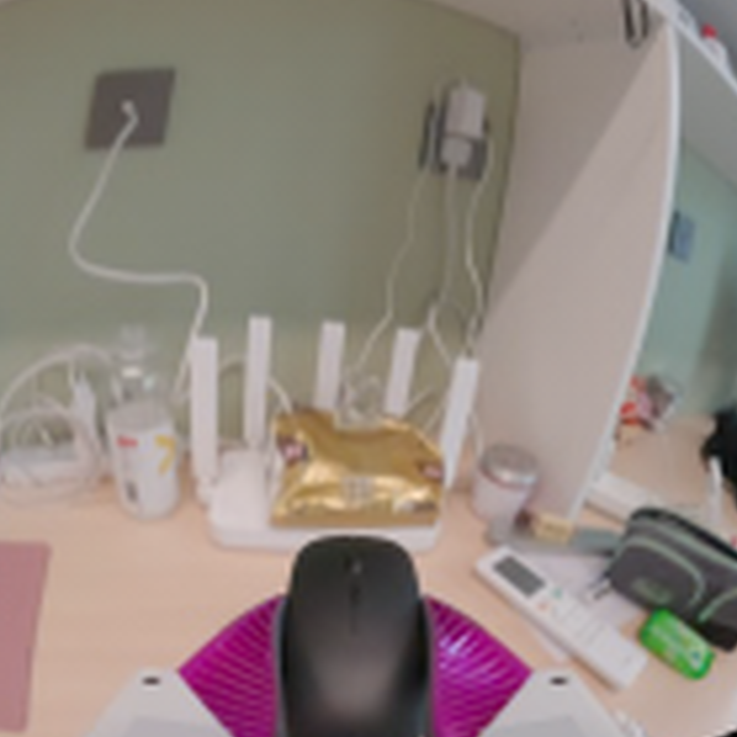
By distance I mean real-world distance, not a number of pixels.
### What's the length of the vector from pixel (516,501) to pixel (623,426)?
roughly 37.5 centimetres

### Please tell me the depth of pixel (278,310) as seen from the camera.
Estimated at 53.0 centimetres.

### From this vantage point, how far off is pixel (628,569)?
That's 37.6 centimetres.

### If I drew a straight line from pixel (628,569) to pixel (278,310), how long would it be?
Looks like 47.3 centimetres.

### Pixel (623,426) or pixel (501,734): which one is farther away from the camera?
The more distant is pixel (623,426).

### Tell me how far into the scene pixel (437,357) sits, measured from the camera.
Approximately 62.3 centimetres.

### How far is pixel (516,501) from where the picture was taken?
Its depth is about 47.1 centimetres.

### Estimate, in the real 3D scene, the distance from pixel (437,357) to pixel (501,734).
Looks like 56.6 centimetres.

